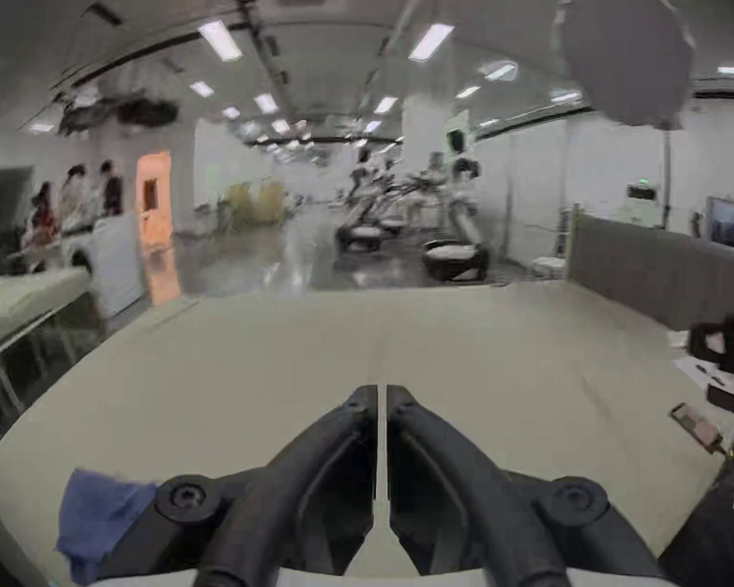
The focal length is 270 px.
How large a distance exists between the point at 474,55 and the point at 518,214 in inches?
223.73

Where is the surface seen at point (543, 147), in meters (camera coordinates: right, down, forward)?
(1.982, -1.622, 2.313)

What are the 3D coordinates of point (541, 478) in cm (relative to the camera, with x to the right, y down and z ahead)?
(25.7, 29.2, 29.5)

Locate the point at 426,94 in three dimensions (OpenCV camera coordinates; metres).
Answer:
(1.284, -4.450, 4.887)

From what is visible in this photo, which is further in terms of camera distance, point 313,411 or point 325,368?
point 325,368

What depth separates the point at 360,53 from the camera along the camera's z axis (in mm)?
5196

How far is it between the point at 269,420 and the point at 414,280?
2.414 meters

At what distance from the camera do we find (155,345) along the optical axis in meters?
0.657

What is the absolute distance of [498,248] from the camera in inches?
137.92

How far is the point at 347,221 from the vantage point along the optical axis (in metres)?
3.895

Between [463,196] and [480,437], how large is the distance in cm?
238.8

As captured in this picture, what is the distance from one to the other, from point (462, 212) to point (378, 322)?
84.96 inches

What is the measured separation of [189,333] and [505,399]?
0.882 meters

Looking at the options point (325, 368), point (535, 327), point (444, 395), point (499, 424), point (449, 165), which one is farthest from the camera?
point (449, 165)

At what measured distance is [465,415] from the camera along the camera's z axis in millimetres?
455

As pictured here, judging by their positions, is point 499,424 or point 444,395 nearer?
point 499,424

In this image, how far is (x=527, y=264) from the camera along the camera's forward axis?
290.5cm

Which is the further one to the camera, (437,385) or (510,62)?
(510,62)

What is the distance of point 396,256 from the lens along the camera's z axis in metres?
3.715

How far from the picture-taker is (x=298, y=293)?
1.093 m

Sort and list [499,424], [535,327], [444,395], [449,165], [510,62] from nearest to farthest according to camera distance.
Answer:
[499,424] → [444,395] → [535,327] → [449,165] → [510,62]

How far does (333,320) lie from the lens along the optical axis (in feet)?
2.821

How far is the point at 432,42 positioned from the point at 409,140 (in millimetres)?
2478
